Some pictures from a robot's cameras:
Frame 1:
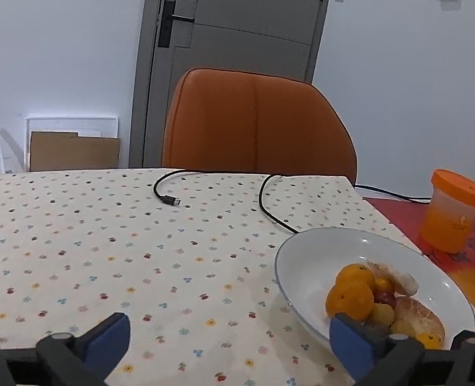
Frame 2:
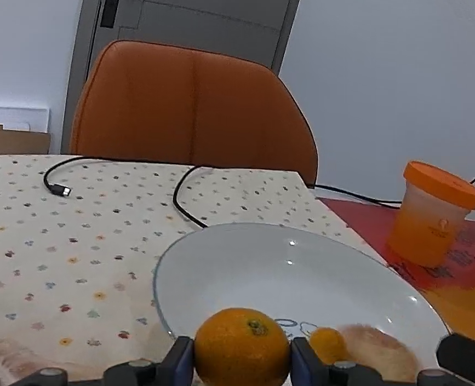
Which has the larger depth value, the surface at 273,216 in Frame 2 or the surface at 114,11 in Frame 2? The surface at 114,11 in Frame 2
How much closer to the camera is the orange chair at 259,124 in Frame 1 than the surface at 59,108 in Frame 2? 77.0 cm
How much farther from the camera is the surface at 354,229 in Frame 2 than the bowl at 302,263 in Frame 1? 16.8 cm
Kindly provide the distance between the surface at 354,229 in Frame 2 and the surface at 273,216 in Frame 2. 11.6 cm
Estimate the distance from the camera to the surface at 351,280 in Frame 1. 31.2 cm
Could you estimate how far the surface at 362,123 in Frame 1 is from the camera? 142.1 cm
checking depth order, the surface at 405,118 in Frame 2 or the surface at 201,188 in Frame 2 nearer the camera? The surface at 201,188 in Frame 2
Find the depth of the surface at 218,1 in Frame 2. 158.9 cm
